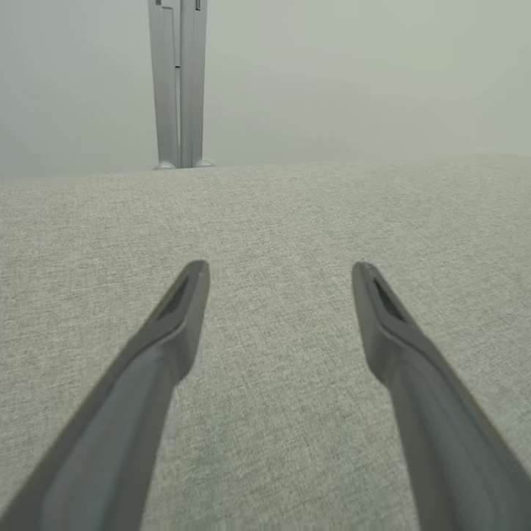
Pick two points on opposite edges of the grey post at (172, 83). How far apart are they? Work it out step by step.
Real span: about 7.5 cm
Edge pixels: (153, 84), (203, 83)
Span in the image = sqrt((203 - 153)^2 + (84 - 83)^2) = 50 px
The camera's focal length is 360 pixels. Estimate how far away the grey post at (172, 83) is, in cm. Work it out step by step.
Distance = focal length * real span / span in the image = 360 * 7.5 / 50 = 54.0 cm
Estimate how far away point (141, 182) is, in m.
0.293
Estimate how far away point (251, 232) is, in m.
0.241
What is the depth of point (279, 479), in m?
0.125
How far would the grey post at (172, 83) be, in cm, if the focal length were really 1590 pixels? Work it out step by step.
Distance = focal length * real span / span in the image = 1590 * 7.5 / 50 = 238.5 cm
